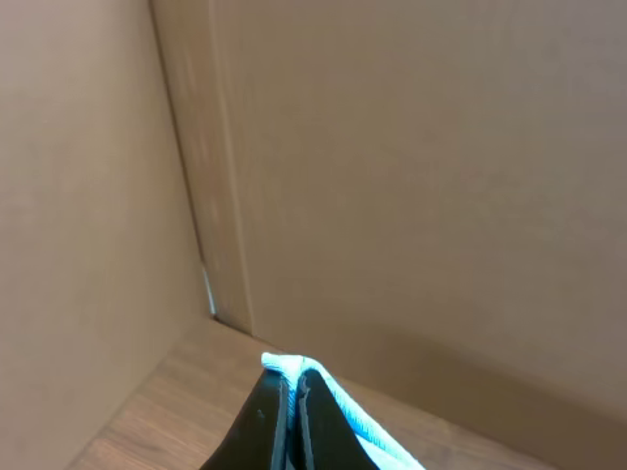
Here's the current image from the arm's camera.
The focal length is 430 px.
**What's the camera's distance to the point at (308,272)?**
Approx. 63.2 cm

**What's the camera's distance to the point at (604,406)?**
Approx. 54.6 cm

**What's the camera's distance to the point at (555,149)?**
Approx. 38.5 cm

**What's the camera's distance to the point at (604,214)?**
Approx. 40.2 cm

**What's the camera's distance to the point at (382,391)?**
Approx. 73.8 cm

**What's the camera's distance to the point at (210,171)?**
Approx. 59.7 cm

